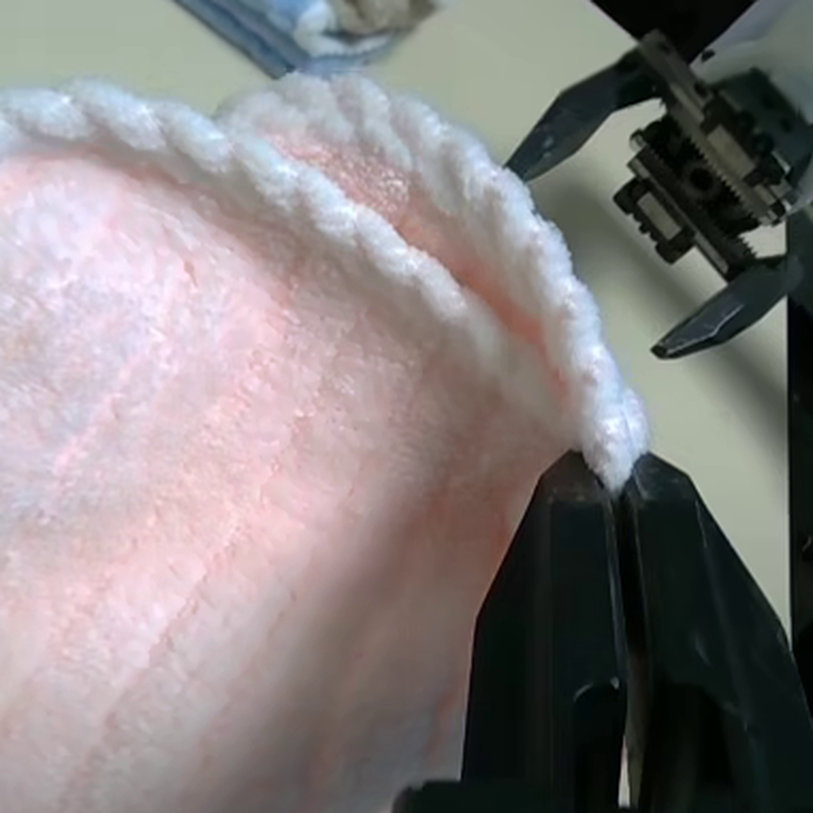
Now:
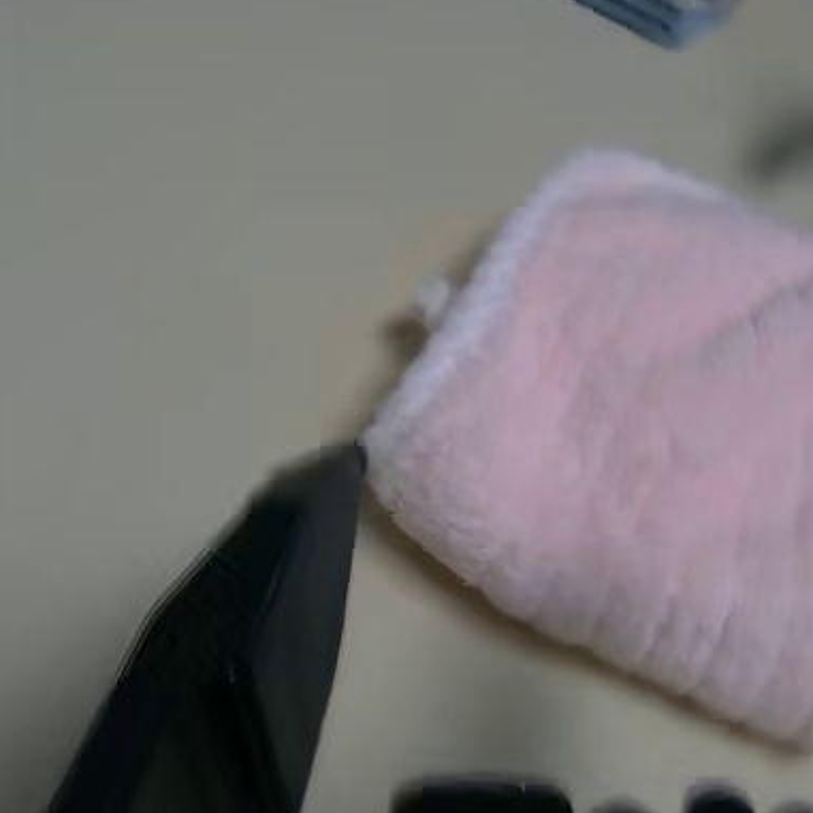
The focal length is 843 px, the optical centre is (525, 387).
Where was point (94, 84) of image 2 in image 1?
out of view
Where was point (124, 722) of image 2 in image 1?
on the gripper
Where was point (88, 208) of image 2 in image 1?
out of view
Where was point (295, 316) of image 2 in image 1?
out of view
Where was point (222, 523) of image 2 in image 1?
out of view
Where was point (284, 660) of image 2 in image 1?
on the gripper
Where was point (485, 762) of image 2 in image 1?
out of view
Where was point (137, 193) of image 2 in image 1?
out of view
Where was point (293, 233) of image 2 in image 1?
out of view
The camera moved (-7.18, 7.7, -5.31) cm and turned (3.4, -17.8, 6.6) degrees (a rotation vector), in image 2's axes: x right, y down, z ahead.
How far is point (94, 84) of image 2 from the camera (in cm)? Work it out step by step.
Match in image 1: out of view, so can't triangulate
Depth by eye ≈ 28.2 cm
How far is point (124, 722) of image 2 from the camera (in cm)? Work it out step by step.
Match in image 1: it moves with the camera, so can't triangulate
Depth by eye ≈ 7.7 cm
